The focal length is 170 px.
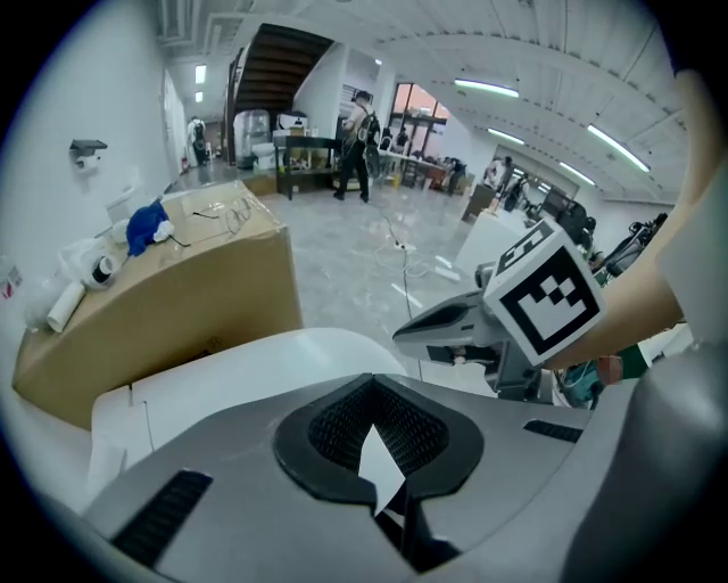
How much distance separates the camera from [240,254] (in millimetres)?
254

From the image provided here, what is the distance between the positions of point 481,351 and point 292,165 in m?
3.013

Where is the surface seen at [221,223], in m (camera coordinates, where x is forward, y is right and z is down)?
(0.278, -0.305, -0.139)

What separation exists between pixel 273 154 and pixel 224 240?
3247 millimetres

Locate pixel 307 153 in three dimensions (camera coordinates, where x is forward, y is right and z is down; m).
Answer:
(2.129, -0.933, -2.097)

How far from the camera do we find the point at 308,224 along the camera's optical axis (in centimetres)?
168.9

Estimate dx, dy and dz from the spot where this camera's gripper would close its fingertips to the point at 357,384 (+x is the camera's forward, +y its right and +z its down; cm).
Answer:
(-1.9, -1.4, -0.1)

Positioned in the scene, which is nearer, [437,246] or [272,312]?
[272,312]

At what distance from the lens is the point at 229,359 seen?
0.264 m

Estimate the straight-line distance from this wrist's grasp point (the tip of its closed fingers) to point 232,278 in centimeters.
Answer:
30.6

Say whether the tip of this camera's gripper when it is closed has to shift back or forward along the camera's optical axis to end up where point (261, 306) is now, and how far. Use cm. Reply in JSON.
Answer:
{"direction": "forward", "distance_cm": 23.4}

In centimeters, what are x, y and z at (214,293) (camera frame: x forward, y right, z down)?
(24.7, -27.5, 0.4)

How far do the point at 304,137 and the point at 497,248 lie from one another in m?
2.578

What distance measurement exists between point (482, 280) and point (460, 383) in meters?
0.911

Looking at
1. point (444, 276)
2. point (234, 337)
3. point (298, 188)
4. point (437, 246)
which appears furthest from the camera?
point (298, 188)

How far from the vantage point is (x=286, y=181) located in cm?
216.3

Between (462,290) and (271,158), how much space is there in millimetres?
3411

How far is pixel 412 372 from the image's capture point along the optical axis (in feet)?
2.636

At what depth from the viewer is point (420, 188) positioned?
13.867 feet

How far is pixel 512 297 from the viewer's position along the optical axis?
8.2 centimetres

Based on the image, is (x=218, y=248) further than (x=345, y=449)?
Yes

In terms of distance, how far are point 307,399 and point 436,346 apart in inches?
4.52

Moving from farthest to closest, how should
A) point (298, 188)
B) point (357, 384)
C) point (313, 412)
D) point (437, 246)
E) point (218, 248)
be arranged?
1. point (298, 188)
2. point (437, 246)
3. point (218, 248)
4. point (357, 384)
5. point (313, 412)

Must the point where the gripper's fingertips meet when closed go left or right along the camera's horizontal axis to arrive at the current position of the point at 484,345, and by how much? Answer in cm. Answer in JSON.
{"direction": "right", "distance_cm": 7.3}

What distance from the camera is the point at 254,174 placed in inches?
81.04

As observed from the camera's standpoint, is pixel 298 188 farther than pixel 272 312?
Yes

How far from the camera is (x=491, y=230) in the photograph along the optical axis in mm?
1244
